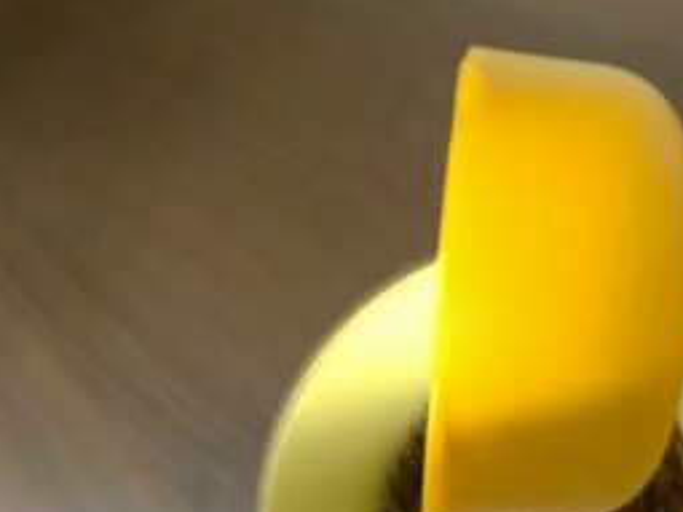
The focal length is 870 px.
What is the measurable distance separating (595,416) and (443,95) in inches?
12.99

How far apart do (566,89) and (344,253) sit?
0.278 meters

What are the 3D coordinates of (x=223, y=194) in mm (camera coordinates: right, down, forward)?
(-60, -31, 471)

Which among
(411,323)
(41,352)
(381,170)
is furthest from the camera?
(41,352)

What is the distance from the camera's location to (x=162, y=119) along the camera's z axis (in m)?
0.547

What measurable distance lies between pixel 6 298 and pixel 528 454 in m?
0.464

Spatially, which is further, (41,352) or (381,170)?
(41,352)

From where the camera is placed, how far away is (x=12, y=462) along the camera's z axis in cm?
43.3

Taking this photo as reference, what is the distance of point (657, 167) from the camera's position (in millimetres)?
115

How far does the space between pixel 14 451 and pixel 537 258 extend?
0.389 m

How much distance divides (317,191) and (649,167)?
12.68 inches

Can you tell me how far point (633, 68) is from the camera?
36.8 centimetres

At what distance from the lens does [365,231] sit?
0.397m

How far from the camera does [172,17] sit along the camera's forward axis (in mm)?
618

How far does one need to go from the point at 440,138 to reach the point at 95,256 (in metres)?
0.210

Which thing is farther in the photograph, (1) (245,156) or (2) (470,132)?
(1) (245,156)

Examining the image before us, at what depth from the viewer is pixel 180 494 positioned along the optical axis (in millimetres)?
364

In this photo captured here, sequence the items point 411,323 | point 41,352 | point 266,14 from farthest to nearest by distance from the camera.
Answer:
1. point 266,14
2. point 41,352
3. point 411,323

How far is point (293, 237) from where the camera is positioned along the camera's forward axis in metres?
0.421

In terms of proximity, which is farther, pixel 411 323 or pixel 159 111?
pixel 159 111

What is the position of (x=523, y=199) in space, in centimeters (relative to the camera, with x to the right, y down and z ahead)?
(2.4, -0.7, 11.2)

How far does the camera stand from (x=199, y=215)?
471mm

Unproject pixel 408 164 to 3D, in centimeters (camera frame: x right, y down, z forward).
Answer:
(3.2, -4.1, 40.7)
